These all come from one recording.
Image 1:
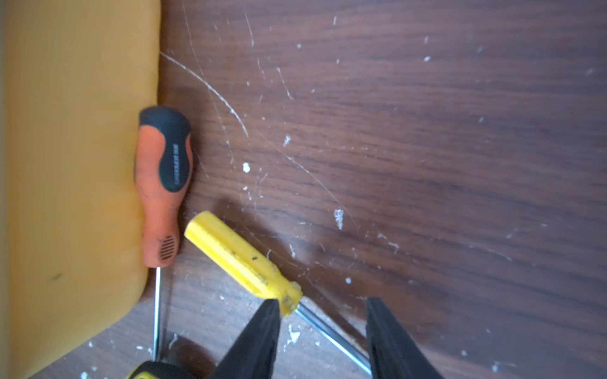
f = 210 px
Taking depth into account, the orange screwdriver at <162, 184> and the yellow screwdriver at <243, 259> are 5.6 centimetres apart.
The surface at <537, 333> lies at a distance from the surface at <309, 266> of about 10.0 centimetres.
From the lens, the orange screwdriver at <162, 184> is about 10.9 centimetres away.
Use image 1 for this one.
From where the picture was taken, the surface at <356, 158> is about 10.6 centimetres away.
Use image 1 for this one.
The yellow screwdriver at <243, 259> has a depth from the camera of 10.6 centimetres.
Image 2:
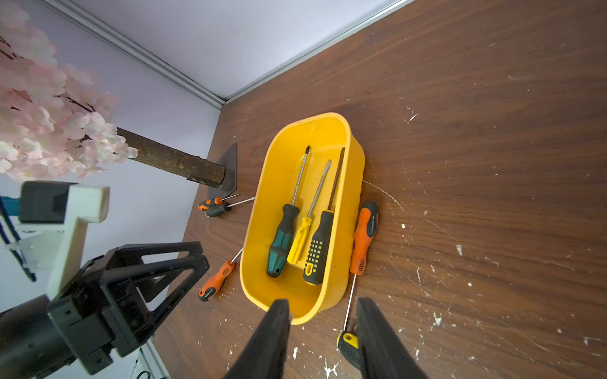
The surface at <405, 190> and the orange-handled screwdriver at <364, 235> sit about 7.3 centimetres from each other.
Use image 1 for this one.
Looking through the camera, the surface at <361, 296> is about 10.7 centimetres away.
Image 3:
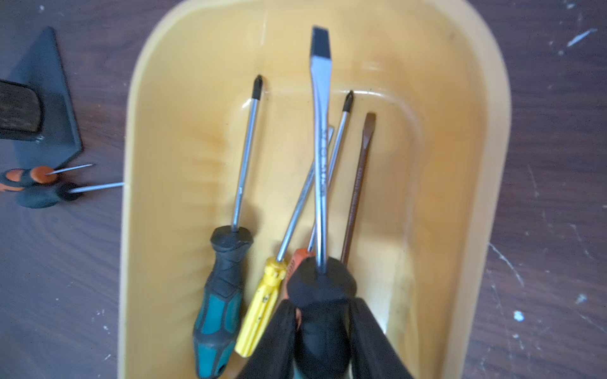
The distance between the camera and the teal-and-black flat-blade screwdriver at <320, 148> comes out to 7.4 centimetres.
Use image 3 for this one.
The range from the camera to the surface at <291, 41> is 11.3 centimetres.
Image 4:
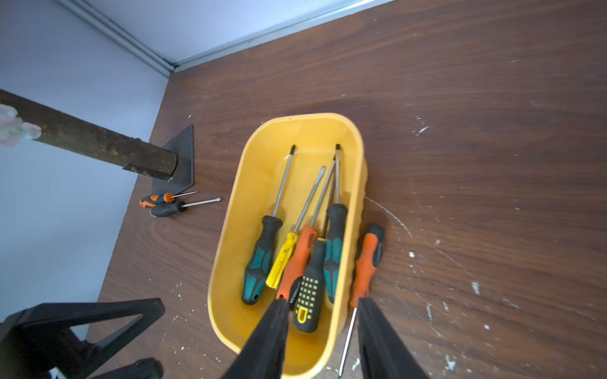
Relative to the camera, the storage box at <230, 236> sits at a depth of 27.3 centimetres.
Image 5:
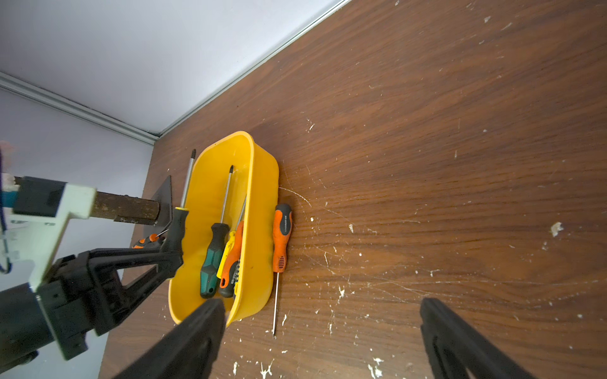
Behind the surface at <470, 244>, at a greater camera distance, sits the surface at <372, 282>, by 3.7 centimetres.
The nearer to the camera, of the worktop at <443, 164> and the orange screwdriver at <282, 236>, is the worktop.
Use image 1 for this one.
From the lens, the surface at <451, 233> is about 9.6 centimetres away.
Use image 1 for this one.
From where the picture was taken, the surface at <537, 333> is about 8.8 centimetres away.
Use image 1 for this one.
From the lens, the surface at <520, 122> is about 8.8 centimetres away.
